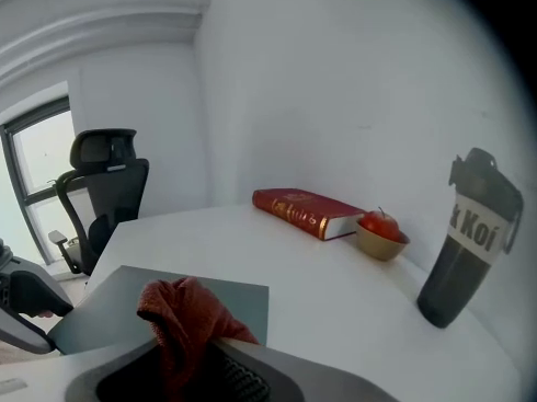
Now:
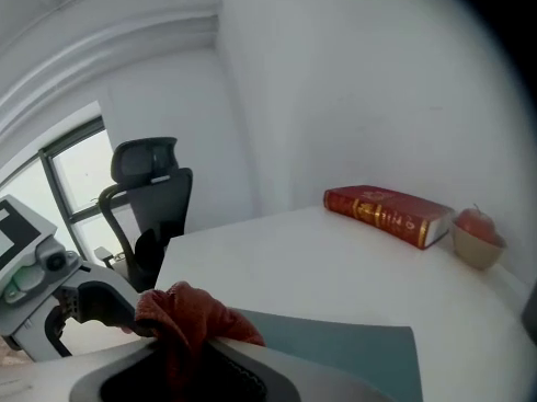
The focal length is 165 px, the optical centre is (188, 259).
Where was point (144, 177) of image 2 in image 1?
[101, 165]
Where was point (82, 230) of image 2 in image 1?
[37, 213]
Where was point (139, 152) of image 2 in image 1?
[98, 141]
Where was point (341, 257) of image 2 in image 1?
[243, 242]
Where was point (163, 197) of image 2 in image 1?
[119, 185]
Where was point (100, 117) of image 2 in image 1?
[66, 98]
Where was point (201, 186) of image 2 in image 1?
[158, 174]
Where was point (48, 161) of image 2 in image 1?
[8, 138]
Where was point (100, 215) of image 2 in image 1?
[56, 198]
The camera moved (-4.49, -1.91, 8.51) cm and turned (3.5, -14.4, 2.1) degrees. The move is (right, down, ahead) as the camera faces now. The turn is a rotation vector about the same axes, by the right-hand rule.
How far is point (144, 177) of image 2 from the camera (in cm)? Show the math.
In image 1: (101, 165)
Lens distortion: too large to triangulate
Depth ≈ 65.7 cm
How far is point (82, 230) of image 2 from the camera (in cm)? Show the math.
In image 1: (37, 213)
Lens distortion: too large to triangulate
Depth ≈ 182.1 cm
